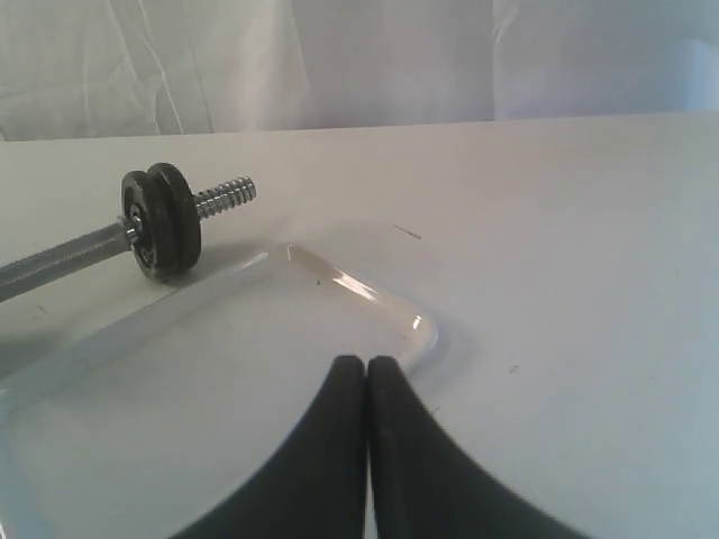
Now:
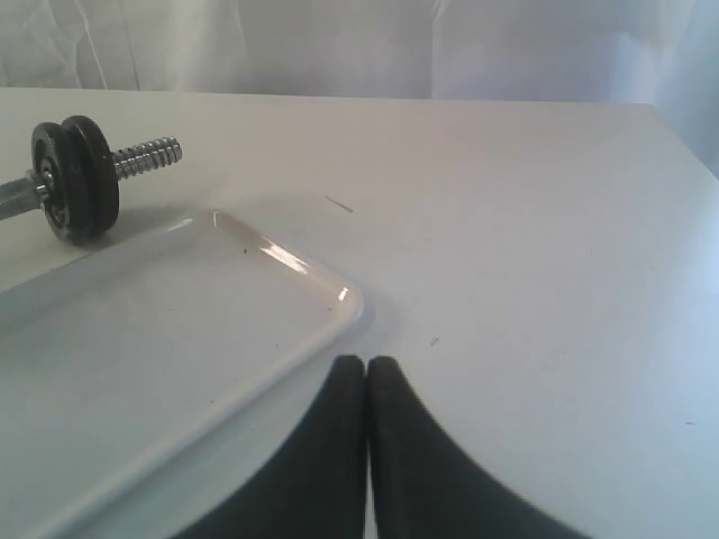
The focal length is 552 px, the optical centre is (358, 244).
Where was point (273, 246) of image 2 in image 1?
[344, 276]
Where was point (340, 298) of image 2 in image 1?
[414, 326]
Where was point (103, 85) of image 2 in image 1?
[180, 131]
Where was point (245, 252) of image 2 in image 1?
[318, 283]
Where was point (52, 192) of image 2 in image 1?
[141, 235]
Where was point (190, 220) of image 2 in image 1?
[266, 254]
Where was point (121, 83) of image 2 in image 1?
[197, 127]
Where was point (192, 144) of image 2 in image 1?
[264, 180]
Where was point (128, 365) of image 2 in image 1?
[215, 397]
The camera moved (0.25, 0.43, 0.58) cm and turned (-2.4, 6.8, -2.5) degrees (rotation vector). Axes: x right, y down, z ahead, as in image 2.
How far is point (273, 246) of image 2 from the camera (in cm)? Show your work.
In image 1: (344, 276)
Lens distortion: small
With the camera's turn undone = (344, 276) rotated by (2.4, -6.8, 2.5) degrees = (277, 251)
Disparity in y = 251 − 246 = 5 px, too small to triangulate
Depth by eye ≈ 43.8 cm
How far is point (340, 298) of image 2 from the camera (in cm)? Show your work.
In image 1: (414, 326)
Lens distortion: small
With the camera's turn undone = (414, 326) rotated by (2.4, -6.8, 2.5) degrees = (345, 303)
Disparity in x = 345 − 340 = 5 px, too small to triangulate
Depth by eye ≈ 39.1 cm
